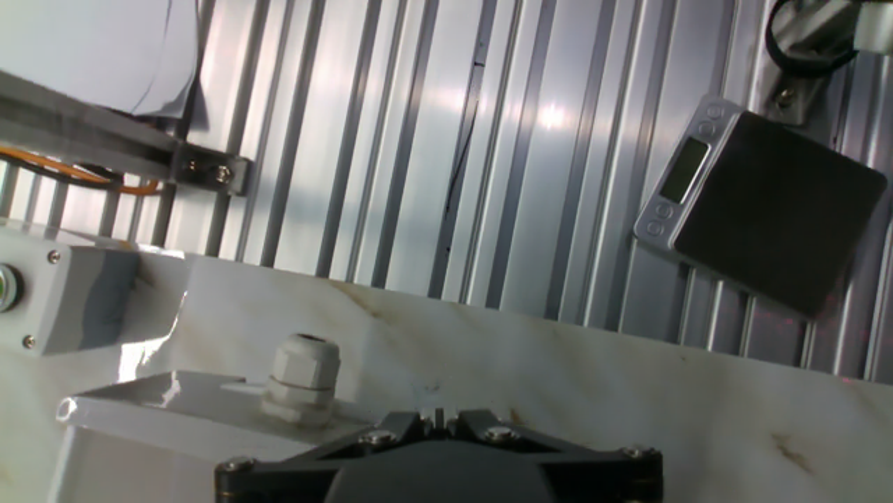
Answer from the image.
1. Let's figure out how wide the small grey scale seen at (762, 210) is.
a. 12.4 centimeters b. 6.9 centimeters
a
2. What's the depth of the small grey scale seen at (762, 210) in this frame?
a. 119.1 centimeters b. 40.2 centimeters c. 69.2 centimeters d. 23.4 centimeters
b
